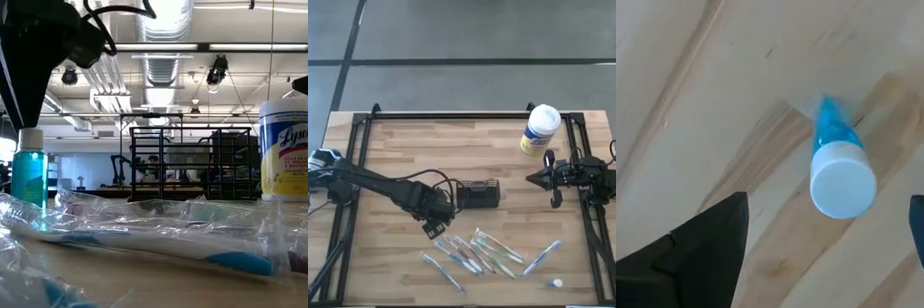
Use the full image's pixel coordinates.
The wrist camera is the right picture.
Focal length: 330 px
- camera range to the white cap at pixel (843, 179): 10.7 cm
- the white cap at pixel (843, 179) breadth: 2.1 cm
